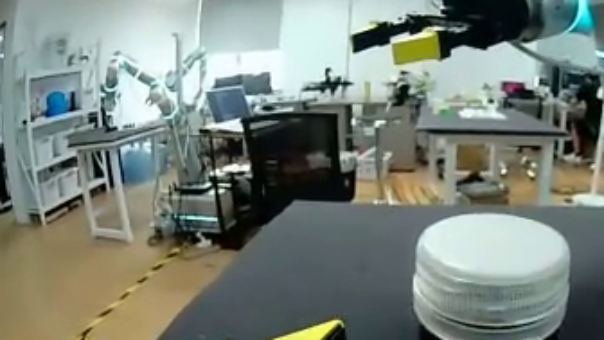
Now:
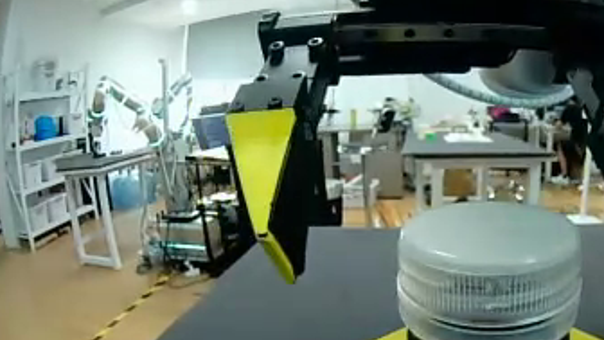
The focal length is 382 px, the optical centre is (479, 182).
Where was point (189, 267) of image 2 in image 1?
[201, 238]
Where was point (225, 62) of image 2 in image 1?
[240, 33]
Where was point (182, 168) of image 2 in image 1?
[195, 140]
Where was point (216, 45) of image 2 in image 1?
[231, 18]
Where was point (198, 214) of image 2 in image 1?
[211, 186]
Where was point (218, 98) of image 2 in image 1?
[232, 69]
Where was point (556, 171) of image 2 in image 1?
[568, 150]
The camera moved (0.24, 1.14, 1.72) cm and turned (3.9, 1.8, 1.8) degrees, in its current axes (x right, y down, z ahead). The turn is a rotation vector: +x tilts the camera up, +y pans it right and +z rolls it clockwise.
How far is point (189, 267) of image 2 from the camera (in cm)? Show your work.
Same point in image 1: (201, 238)
Lens distortion: too large to triangulate
Depth by eye ≈ 202.4 cm
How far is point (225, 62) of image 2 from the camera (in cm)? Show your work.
Same point in image 1: (240, 33)
Lens distortion: too large to triangulate
Depth by eye ≈ 417.8 cm
